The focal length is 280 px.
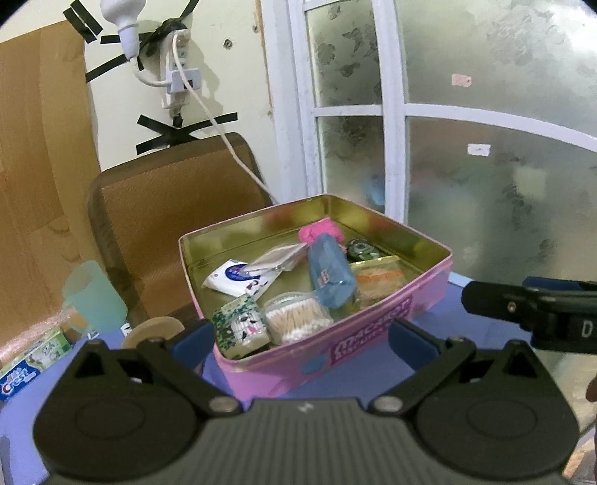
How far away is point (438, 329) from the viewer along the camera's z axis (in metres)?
0.280

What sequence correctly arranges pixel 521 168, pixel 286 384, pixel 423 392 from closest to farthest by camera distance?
pixel 423 392, pixel 286 384, pixel 521 168

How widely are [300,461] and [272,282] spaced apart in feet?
1.026

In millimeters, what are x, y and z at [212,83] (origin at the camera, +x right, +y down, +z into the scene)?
(-171, -312, 418)

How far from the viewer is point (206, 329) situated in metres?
0.114

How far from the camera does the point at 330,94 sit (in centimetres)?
46.7

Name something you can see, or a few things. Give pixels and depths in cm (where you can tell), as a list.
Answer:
- frosted glass window (485, 149)
- round tan lid (153, 330)
- pink soft ball (317, 230): 37.8 cm
- toothpaste box (22, 369)
- teal cup (93, 297): 29.8 cm
- orange packet (379, 278)

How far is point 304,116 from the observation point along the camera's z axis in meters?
0.510

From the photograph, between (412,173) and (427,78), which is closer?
(427,78)

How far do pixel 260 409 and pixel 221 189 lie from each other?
1.527 feet

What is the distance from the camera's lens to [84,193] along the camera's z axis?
326 mm

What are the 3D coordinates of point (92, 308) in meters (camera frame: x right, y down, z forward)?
(-0.303, 0.078, 0.300)

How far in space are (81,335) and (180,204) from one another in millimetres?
281

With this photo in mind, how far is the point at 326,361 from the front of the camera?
23.4cm

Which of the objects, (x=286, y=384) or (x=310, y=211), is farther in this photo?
(x=310, y=211)

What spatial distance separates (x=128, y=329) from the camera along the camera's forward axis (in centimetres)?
33.2

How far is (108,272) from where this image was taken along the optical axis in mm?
376

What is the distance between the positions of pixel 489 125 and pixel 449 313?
0.903 feet
